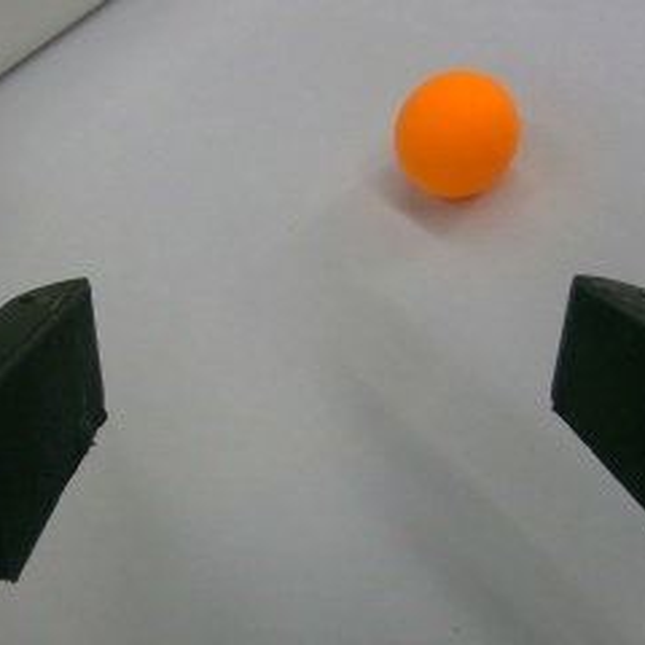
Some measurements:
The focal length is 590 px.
The span of the orange ball at (460, 124) from edge to edge is 4 cm.
